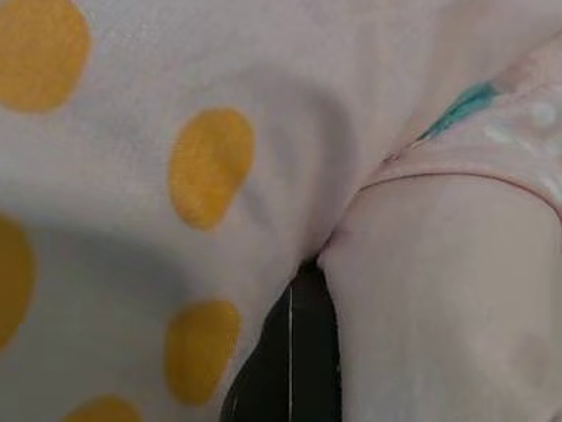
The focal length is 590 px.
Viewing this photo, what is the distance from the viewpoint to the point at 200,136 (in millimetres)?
66

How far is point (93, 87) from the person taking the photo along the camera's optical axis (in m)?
0.061

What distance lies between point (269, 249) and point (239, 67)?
2.3 cm

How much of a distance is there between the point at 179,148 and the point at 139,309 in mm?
18

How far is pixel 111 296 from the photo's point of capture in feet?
0.205

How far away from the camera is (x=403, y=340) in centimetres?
7.1

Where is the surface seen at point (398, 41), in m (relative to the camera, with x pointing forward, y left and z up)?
(0.087, -0.018, 0.026)

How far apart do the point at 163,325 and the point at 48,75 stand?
0.029m

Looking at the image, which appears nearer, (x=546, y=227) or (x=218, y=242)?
(x=218, y=242)

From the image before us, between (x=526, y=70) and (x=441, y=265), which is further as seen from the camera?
(x=526, y=70)

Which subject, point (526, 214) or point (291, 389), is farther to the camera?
point (526, 214)

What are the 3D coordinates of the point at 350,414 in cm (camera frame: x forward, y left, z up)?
(6.7, -0.8, -2.3)

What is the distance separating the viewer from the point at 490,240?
87 mm

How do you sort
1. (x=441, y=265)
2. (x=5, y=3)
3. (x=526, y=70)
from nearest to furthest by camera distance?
1. (x=5, y=3)
2. (x=441, y=265)
3. (x=526, y=70)

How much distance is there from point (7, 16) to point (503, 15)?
0.272 feet

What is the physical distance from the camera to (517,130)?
107mm

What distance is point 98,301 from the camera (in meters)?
0.062

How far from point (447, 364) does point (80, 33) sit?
2.14 inches

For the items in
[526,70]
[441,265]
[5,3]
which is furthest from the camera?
[526,70]

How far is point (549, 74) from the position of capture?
116 millimetres

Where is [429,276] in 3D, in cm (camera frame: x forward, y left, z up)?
(7.8, -2.0, -0.9)

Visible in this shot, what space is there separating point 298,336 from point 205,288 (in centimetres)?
1.5

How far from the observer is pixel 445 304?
7.4cm
